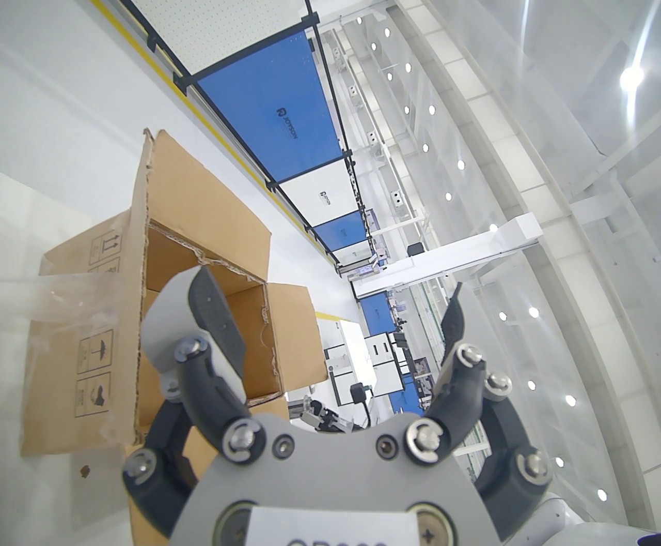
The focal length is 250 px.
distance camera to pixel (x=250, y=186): 259.9 cm.
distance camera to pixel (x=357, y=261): 600.9 cm.
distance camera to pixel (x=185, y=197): 33.0 cm.
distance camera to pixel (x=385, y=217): 675.7 cm.
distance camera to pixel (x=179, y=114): 172.2 cm.
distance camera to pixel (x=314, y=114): 239.7 cm.
